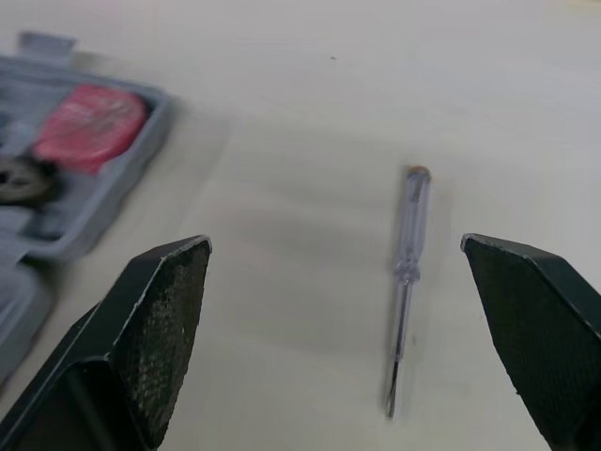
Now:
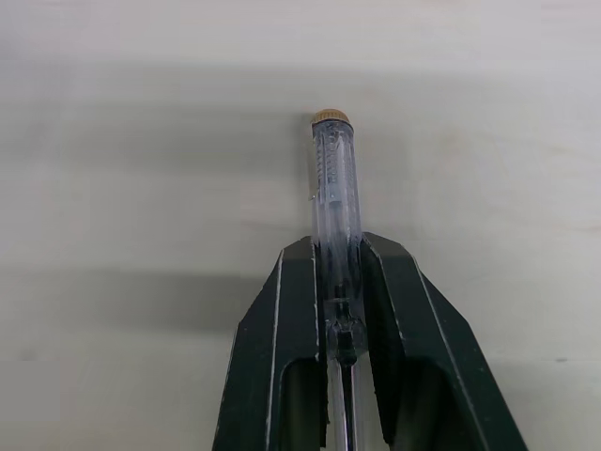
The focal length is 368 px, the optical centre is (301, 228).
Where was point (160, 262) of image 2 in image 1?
[278, 241]
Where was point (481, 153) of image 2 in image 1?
[459, 211]
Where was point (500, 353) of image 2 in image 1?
[447, 314]
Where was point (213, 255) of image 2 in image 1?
[306, 242]
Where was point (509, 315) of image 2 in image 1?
[456, 297]
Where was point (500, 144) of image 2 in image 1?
[471, 208]
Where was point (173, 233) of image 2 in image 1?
[286, 228]
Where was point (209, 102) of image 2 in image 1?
[311, 161]
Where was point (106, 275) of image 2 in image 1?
[250, 243]
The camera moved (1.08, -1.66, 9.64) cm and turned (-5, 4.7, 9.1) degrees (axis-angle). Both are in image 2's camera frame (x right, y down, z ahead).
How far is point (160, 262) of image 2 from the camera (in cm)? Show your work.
In image 1: (278, 241)
Lens distortion: small
Corrected for the turn = (278, 241) rotated by (5, -4.7, -9.1) degrees = (247, 215)
Disparity in x = 247 - 160 = 87 px
Pixels from centre = 247 - 301 = -54 px
Depth = (focal length * move right - pixels from centre * move ahead) / disparity = (368 * 1.08 - (-54) * 9.64) / 87 = (397.44 - (-520.56)) / 87 = 918 / 87 = 10.6 cm
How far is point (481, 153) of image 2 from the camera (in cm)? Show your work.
In image 1: (459, 211)
Lens distortion: small
Corrected for the turn = (459, 211) rotated by (5, -4.7, -9.1) degrees = (419, 158)
Disparity in x = 419 - 481 = -62 px
Pixels from centre = 419 - 301 = 118 px
Depth = (focal length * move right - pixels from centre * move ahead) / disparity = (368 * 1.08 - 118 * 9.64) / (-62) = (397.44 - 1137.52) / (-62) = -740.08 / (-62) = 11.9 cm
